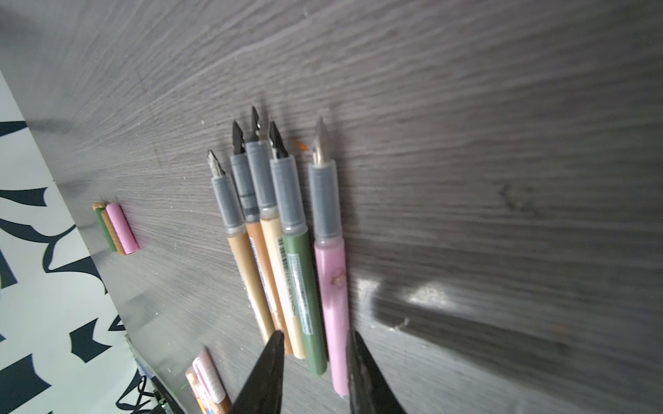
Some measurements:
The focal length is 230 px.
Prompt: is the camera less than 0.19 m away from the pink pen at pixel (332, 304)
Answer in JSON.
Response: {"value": true}

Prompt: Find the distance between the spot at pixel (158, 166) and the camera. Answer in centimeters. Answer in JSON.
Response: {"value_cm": 17.8}

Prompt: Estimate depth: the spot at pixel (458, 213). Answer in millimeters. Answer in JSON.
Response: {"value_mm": 68}

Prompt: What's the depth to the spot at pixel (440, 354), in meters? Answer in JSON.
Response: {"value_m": 0.087}

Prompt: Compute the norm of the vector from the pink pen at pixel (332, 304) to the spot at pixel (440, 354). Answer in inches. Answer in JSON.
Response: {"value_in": 1.7}

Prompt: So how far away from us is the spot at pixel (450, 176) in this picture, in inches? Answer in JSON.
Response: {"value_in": 2.6}

